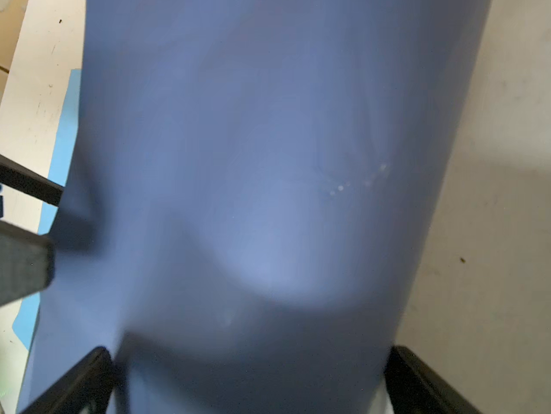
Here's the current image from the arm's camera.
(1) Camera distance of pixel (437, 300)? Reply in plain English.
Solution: Measured from the camera, pixel (437, 300) is 119 millimeters away.
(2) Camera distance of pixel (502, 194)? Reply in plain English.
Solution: Measured from the camera, pixel (502, 194) is 112 millimeters away.
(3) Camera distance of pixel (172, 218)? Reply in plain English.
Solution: Measured from the camera, pixel (172, 218) is 81 millimeters away.
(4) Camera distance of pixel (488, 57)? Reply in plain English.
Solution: Measured from the camera, pixel (488, 57) is 115 millimeters away.
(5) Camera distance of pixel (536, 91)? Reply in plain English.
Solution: Measured from the camera, pixel (536, 91) is 110 millimeters away.
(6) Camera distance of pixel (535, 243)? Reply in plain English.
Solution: Measured from the camera, pixel (535, 243) is 107 millimeters away.
